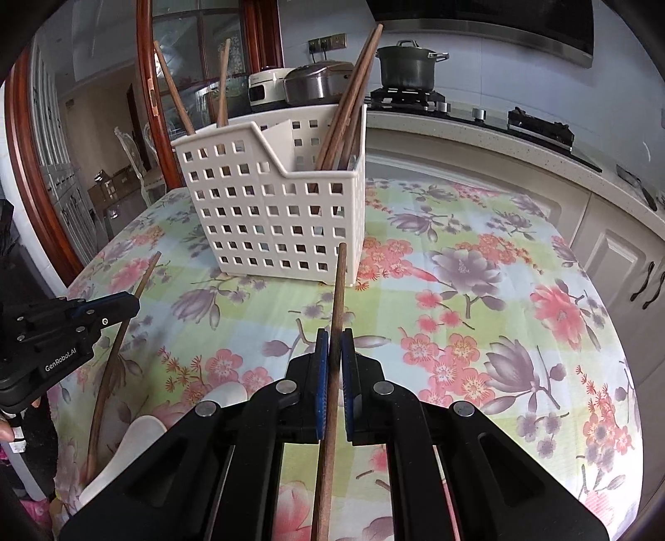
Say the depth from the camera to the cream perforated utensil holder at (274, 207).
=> approximately 7.4 inches
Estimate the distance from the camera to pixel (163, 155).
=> approximately 39.9 inches
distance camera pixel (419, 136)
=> approximately 21.0 inches
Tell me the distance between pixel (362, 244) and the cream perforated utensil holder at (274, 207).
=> approximately 4.8 inches
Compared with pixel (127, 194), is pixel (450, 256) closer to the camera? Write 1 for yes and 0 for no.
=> 1
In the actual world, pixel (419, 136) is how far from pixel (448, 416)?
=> approximately 24.7 inches
